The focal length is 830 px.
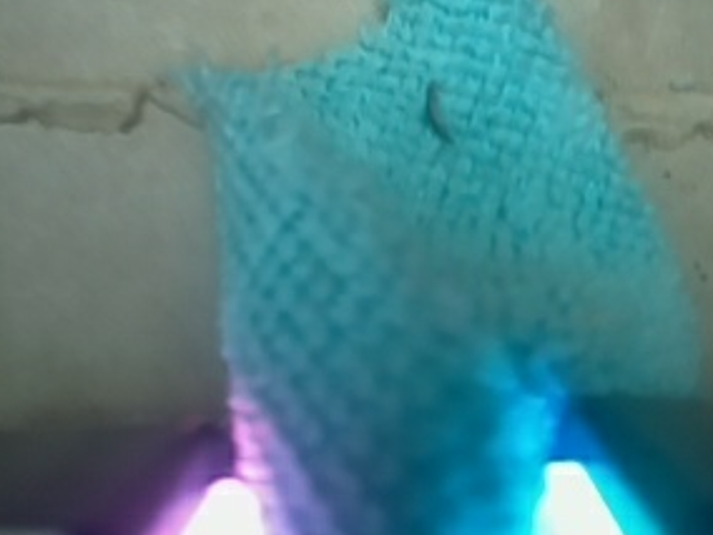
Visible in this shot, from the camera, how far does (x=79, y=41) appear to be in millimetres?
82

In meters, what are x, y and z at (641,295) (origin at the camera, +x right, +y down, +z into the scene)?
(0.029, 0.003, 0.085)

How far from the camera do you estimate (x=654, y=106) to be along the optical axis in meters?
0.088

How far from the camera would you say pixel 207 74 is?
0.274 feet

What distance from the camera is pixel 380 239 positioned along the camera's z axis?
81mm

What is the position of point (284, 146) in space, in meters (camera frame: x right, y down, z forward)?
(-0.007, -0.012, 0.082)

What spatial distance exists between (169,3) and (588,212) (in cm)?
4.8

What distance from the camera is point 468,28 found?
3.27 inches

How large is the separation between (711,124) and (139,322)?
0.064 meters

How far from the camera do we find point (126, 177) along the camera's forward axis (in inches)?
3.30

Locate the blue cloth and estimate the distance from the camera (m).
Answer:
(420, 275), 0.080 m

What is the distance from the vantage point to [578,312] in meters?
0.083

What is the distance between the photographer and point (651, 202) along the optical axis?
0.089 metres

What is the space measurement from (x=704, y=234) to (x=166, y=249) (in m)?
0.057

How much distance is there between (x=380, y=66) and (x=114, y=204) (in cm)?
3.0
